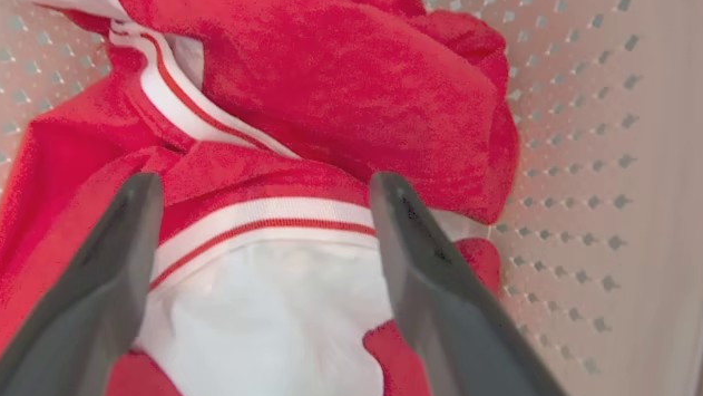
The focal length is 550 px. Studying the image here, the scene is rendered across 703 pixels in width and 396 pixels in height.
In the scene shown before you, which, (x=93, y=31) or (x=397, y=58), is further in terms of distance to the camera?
(x=93, y=31)

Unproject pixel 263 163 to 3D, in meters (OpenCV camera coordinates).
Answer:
(-0.033, -0.013, 0.198)

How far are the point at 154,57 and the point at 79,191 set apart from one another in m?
0.061

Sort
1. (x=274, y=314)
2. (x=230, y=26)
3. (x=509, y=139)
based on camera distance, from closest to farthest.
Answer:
(x=230, y=26) < (x=274, y=314) < (x=509, y=139)

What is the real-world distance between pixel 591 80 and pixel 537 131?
3.8cm

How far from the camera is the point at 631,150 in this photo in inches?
6.49

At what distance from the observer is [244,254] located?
0.636 ft

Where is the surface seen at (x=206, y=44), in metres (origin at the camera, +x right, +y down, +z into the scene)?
(-0.050, -0.053, 0.179)

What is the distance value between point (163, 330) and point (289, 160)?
7.6 centimetres

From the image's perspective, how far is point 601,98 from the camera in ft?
0.594

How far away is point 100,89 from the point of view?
0.206 m

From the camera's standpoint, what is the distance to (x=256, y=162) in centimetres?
19.7

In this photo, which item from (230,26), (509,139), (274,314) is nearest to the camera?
(230,26)

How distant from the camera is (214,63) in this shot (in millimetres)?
181

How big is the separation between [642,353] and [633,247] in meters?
0.028

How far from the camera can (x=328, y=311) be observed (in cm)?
20.0

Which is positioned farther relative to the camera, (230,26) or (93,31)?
(93,31)

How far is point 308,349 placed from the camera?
0.195 m

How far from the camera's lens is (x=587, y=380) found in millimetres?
166

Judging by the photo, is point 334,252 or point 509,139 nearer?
point 334,252

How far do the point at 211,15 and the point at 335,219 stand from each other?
0.084 m

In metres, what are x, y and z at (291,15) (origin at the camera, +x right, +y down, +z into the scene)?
(-0.019, -0.058, 0.167)

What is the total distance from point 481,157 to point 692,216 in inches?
2.90
